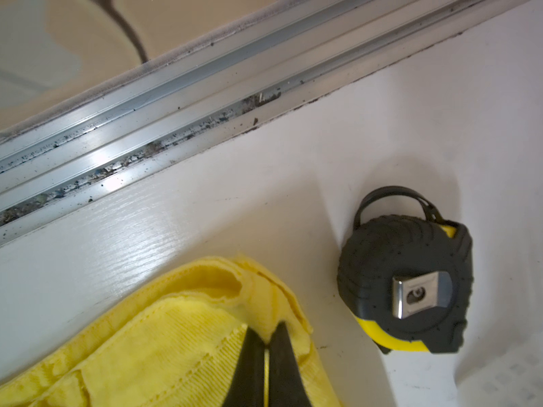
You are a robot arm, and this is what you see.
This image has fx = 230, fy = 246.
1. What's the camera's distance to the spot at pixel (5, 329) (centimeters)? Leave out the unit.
14.2
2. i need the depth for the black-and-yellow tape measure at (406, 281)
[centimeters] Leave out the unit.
11.4
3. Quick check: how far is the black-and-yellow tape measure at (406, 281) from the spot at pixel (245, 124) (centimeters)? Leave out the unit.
12.0
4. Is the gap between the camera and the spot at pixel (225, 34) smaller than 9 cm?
no
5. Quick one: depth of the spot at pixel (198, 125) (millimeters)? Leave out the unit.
149
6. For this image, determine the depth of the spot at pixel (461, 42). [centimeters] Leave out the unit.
13.6
